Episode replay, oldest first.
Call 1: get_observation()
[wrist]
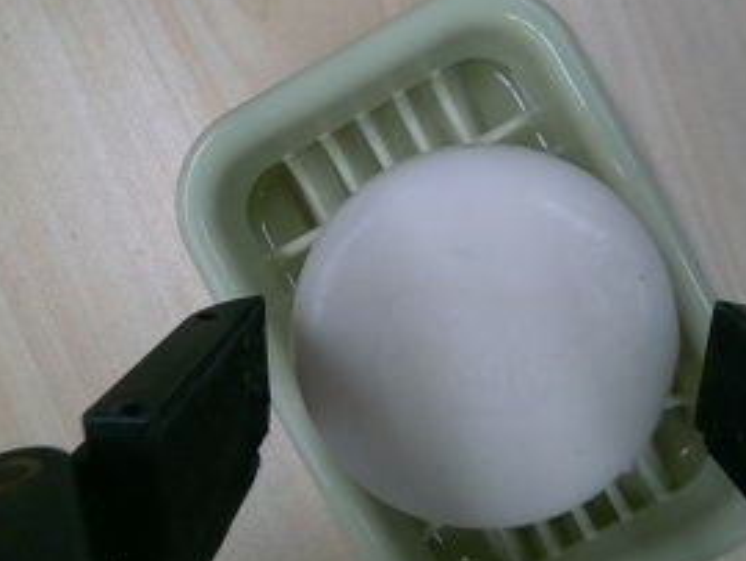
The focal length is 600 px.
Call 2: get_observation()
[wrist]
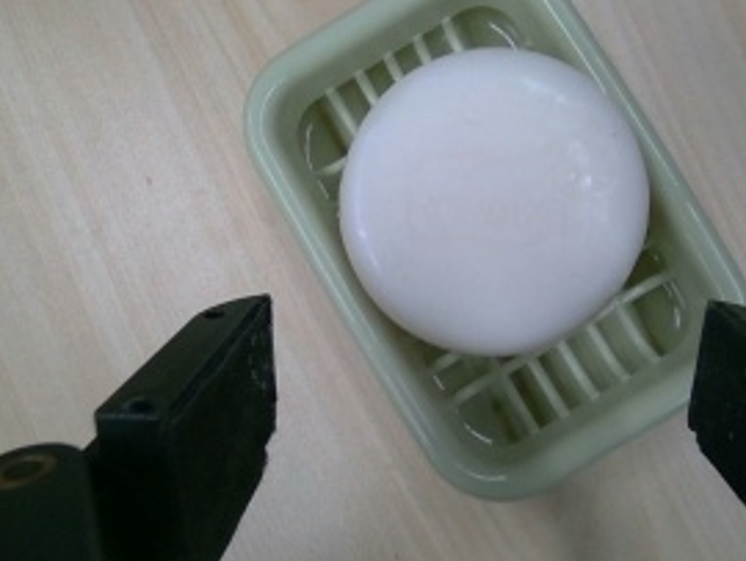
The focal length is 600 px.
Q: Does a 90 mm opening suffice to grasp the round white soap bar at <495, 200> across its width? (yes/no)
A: yes
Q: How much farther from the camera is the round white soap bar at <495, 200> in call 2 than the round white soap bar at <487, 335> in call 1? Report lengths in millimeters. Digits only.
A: 26
